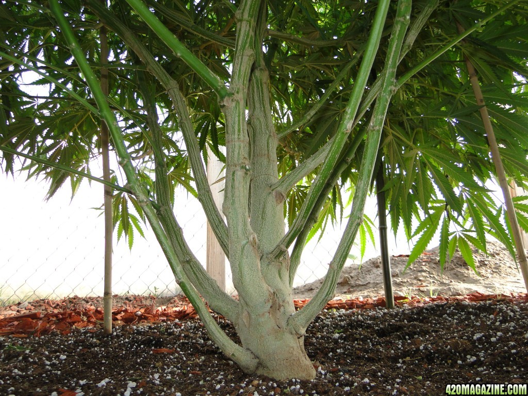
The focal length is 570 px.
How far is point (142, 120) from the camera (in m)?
0.805
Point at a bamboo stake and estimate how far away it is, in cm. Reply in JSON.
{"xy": [106, 193], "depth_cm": 81.9}
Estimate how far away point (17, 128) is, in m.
0.859
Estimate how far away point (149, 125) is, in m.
0.769
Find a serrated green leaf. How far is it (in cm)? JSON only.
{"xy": [425, 236], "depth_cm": 86.1}
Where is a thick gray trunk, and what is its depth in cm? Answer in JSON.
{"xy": [274, 342], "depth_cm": 65.0}
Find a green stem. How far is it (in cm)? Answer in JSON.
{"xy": [171, 222], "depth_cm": 72.8}
